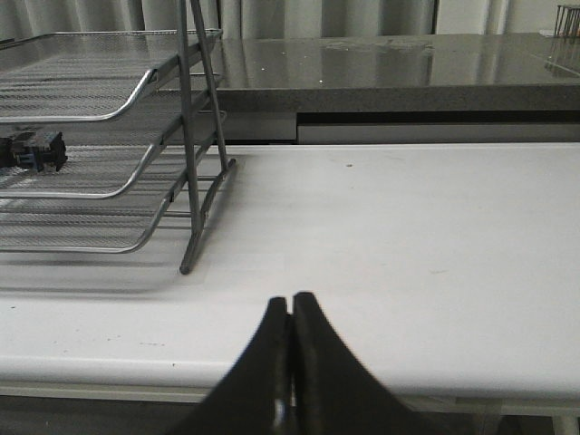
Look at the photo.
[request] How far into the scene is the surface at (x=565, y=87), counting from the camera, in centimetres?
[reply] About 67.0 centimetres.
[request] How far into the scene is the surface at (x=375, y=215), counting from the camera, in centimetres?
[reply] About 53.6 centimetres.
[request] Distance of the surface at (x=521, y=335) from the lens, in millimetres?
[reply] About 357 millimetres.
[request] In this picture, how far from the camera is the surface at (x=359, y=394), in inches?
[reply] About 2.7 inches.
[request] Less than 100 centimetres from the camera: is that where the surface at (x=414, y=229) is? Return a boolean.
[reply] True
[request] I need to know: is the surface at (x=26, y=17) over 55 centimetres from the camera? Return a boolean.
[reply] True
